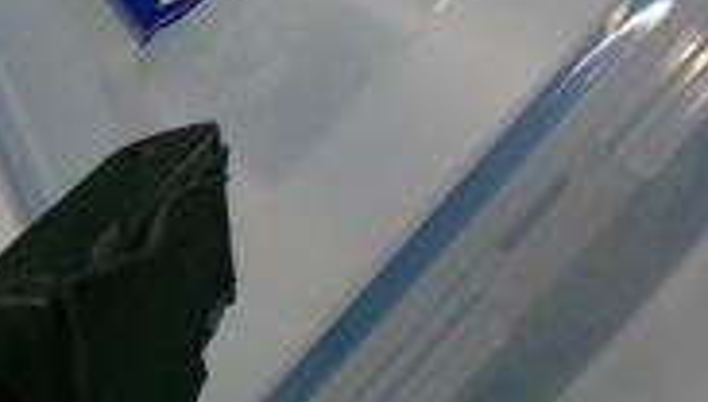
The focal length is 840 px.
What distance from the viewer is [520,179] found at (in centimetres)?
10.0

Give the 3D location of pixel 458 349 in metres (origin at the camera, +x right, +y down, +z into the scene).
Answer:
(0.013, 0.019, 0.107)

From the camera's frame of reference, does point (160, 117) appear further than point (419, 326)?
Yes

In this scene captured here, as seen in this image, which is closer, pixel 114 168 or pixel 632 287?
pixel 114 168

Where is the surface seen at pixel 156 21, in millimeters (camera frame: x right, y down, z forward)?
(-34, -32, 151)

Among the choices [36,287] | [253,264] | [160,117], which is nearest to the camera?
[36,287]

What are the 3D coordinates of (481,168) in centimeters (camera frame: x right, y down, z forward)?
(1.6, -0.4, 10.2)

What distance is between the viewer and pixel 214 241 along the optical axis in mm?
91

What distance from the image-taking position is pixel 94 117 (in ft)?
0.50

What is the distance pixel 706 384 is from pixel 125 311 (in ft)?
0.34

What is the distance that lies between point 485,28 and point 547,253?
0.099 ft

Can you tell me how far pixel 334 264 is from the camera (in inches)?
4.29

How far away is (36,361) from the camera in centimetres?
6.9

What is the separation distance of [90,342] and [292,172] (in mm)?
52

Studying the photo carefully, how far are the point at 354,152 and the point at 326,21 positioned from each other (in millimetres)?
24

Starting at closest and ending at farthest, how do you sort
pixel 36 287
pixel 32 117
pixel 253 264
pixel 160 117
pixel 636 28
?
pixel 36 287 → pixel 636 28 → pixel 253 264 → pixel 160 117 → pixel 32 117

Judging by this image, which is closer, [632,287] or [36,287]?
[36,287]

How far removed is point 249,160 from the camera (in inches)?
4.91

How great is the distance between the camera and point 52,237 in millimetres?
76

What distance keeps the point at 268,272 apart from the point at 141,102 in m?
0.05

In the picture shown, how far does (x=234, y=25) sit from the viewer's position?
0.14 m

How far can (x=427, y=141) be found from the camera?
4.22 inches
